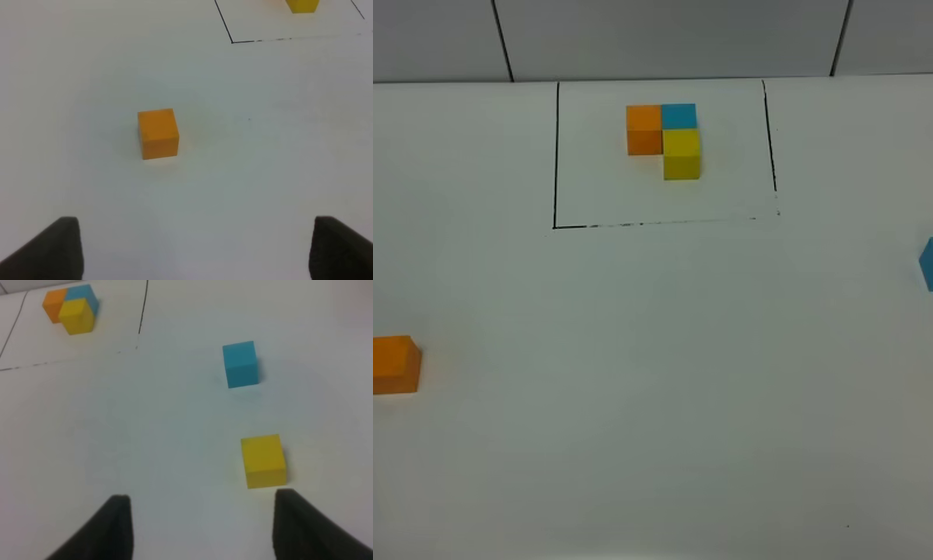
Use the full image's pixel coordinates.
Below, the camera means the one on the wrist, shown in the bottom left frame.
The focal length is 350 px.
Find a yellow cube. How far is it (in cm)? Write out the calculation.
Pixel: (263, 461)
Edge pixels: (261, 436), (267, 487)
Apparent size = √((267 - 261)² + (487 - 436)²) = 51 px
Actual size ≈ 5.3 cm
Distance = focal length · actual size / apparent size = 350 · 5.3 / 51 = 36.4 cm
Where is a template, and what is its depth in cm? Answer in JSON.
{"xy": [72, 308], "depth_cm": 55.4}
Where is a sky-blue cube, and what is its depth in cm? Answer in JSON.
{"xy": [240, 364], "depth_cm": 43.1}
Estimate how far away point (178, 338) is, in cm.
53.9
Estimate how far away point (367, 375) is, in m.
0.428
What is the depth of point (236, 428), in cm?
42.0
